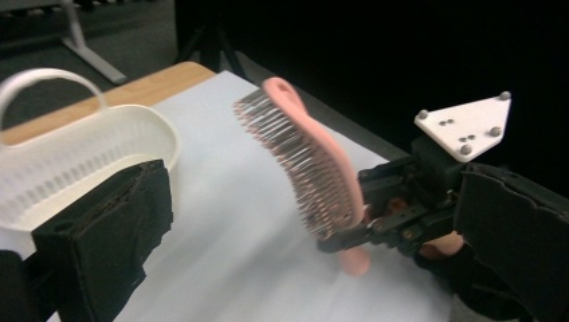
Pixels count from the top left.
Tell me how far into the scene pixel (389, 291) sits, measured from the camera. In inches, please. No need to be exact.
Approximately 13 inches
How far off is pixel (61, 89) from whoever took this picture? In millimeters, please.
Approximately 1378 millimeters
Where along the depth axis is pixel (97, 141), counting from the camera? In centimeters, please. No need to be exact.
Approximately 31 centimeters
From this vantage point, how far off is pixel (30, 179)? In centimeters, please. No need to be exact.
Approximately 26 centimeters
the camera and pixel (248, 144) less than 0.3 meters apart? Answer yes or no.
No
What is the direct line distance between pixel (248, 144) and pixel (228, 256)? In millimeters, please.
Approximately 185 millimeters
